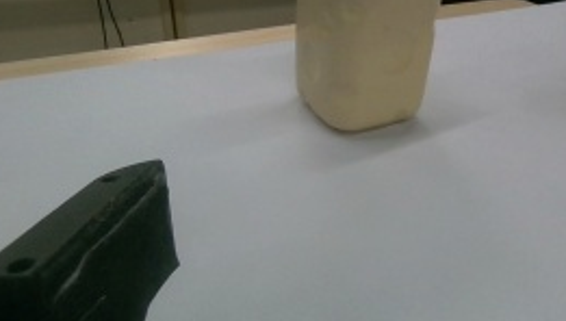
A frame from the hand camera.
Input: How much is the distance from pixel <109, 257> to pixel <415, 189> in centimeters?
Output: Around 23.8 centimetres, point to point.
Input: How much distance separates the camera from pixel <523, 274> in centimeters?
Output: The depth is 22.8 centimetres.
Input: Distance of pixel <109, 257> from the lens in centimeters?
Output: 7.2 centimetres, roughly.
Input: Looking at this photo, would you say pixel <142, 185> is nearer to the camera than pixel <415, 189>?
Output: Yes.
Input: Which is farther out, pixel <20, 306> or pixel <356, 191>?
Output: Pixel <356, 191> is more distant.
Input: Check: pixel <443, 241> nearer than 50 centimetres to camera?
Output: Yes.
